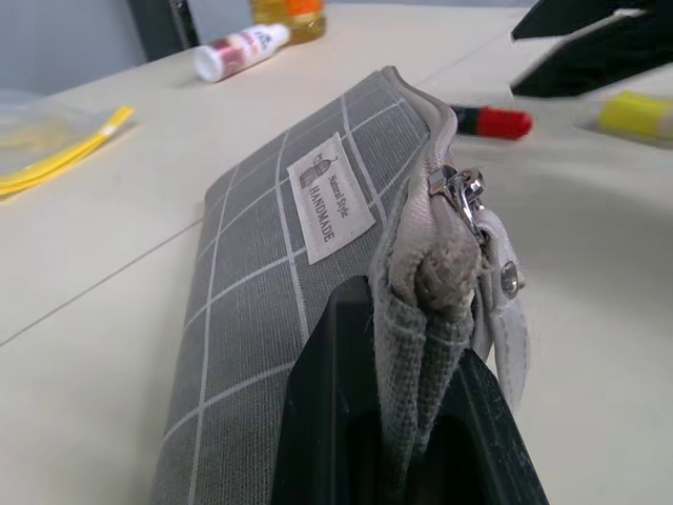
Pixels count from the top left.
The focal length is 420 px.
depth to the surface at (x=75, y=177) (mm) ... 345
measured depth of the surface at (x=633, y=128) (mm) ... 277
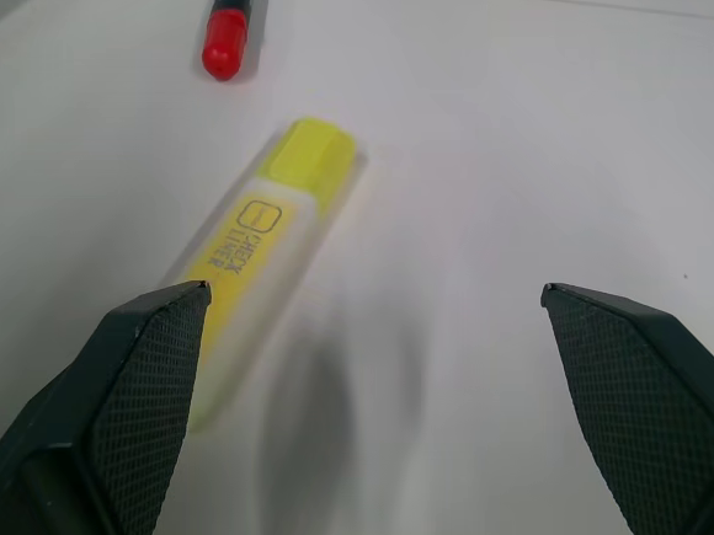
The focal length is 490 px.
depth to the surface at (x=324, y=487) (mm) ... 136
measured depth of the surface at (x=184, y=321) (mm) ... 86
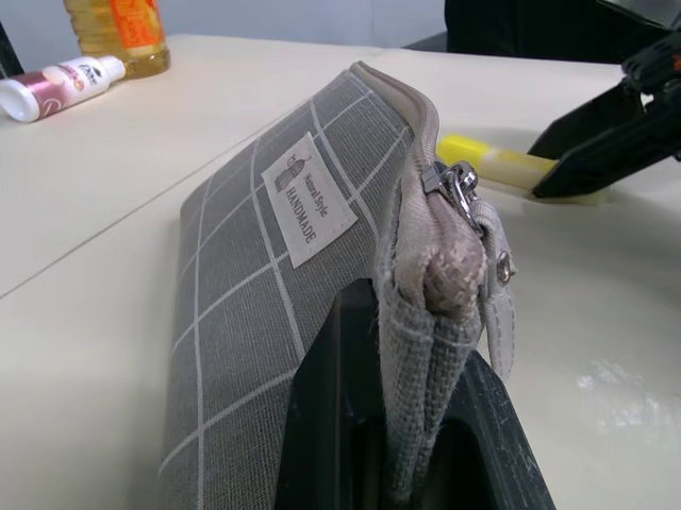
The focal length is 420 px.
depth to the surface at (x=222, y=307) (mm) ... 145
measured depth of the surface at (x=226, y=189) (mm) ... 202
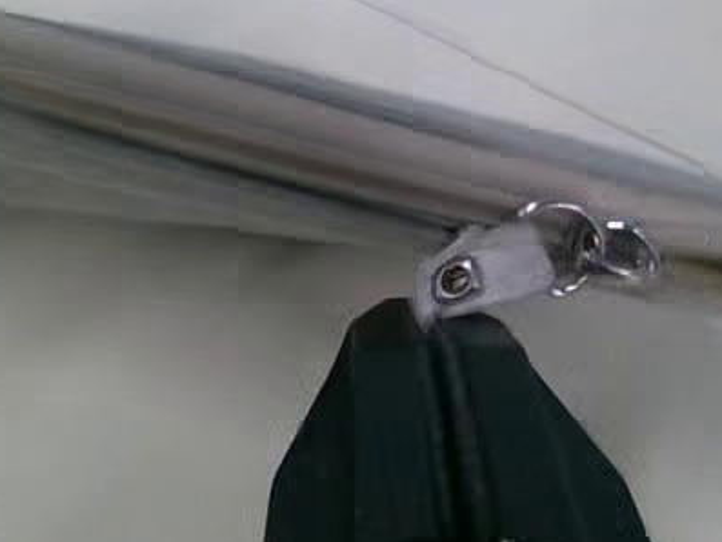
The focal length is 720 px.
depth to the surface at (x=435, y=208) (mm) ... 91
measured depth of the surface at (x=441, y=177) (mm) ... 91
